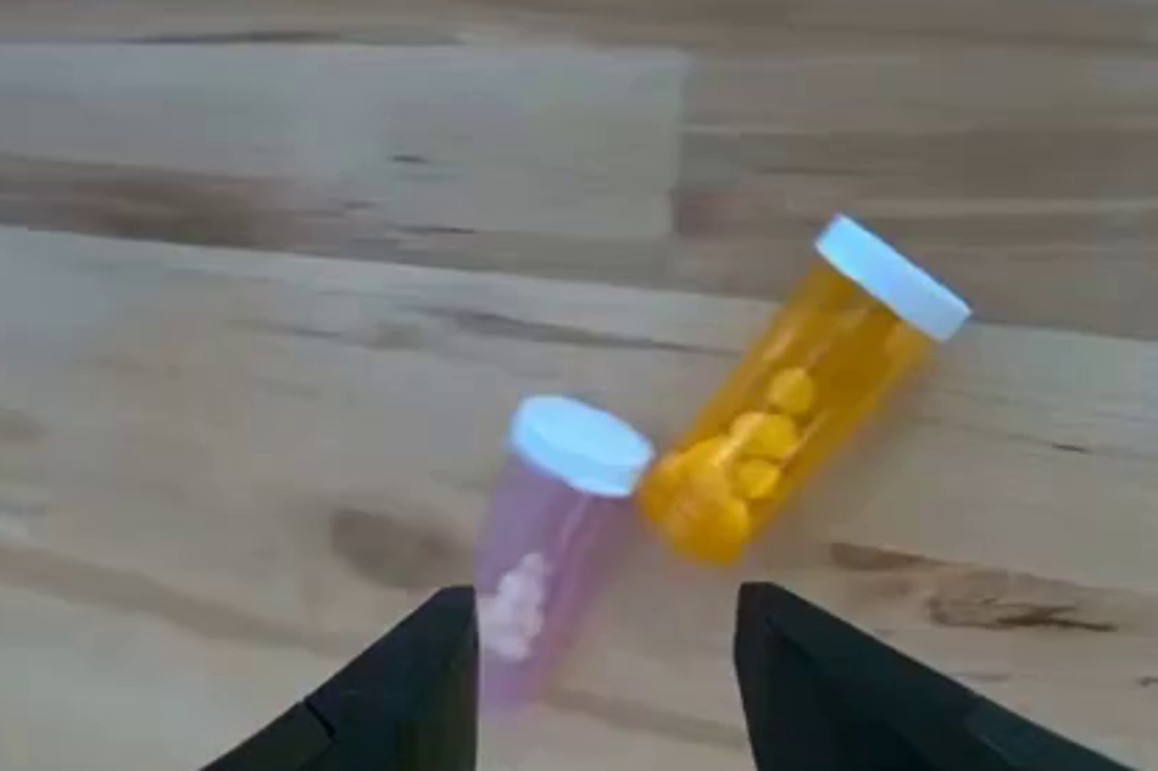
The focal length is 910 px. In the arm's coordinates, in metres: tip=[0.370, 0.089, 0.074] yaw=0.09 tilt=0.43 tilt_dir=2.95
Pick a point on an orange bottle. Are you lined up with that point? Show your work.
Orange bottle: at (797, 396)
Going straight down, the gripper lands at: (730, 491)
Offset right in the picture ≈ 0.011 m
Offset up in the picture ≈ 0.017 m
Picture right, in the arm's axes = (cos(yaw), sin(yaw)) = (cos(0.09), sin(0.09)) = (0.996, 0.090)
Picture up, in the arm's axes = (-sin(yaw), cos(yaw)) = (-0.090, 0.996)
Move = offset right × picture right + offset up × picture up = 0.011 × (0.996, 0.090) + 0.017 × (-0.090, 0.996) = (0.009, 0.018) m
Goal = tip + move = (0.370, 0.089) + (0.009, 0.018) = (0.379, 0.107) m
Length of the move = √(0.009² + 0.018²) = 0.02012 m
Lined up (within 0.02 m)? 0.02012 ≥ 0.02, so no
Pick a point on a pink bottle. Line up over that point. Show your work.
Pink bottle: at (546, 533)
Going straight down, the gripper lands at: (730, 491)
Offset right in the picture ≈ -0.041 m
Offset up in the picture ≈ -0.017 m
Picture right, in the arm's axes = (cos(yaw), sin(yaw)) = (cos(0.09), sin(0.09)) = (0.996, 0.090)
Picture up, in the arm's axes = (-sin(yaw), cos(yaw)) = (-0.090, 0.996)
Move = offset right × picture right + offset up × picture up = -0.041 × (0.996, 0.090) + (-0.017) × (-0.090, 0.996) = (-0.039, -0.021) m
Goal = tip + move = (0.370, 0.089) + (-0.039, -0.021) = (0.331, 0.068) m
Length of the move = √((-0.039)² + (-0.021)²) = 0.044 m
Lined up before moving (within 0.02 m)? 0.044 ≥ 0.02, so no
